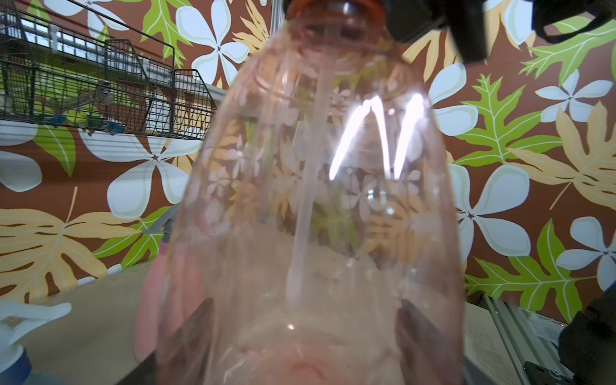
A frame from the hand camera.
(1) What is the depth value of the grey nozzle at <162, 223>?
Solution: roughly 26.9cm
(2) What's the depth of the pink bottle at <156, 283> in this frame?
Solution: roughly 27.4cm
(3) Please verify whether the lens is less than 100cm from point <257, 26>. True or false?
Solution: true
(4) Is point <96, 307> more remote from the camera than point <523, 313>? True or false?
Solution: false
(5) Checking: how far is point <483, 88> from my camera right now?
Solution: roughly 50.3cm
